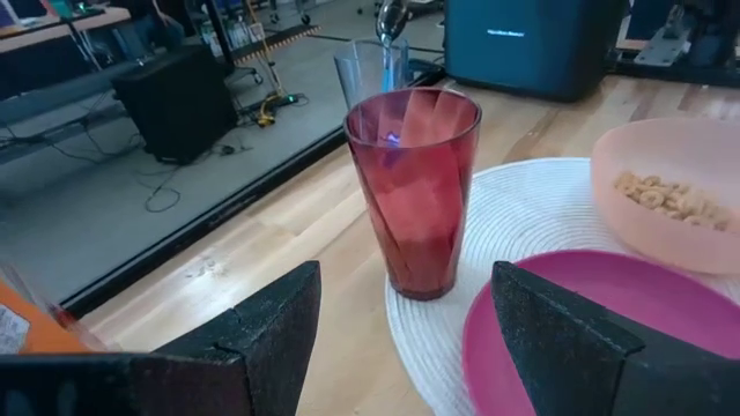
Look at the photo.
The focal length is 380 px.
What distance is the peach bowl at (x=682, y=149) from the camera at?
about 36.9 cm
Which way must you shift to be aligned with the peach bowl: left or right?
right
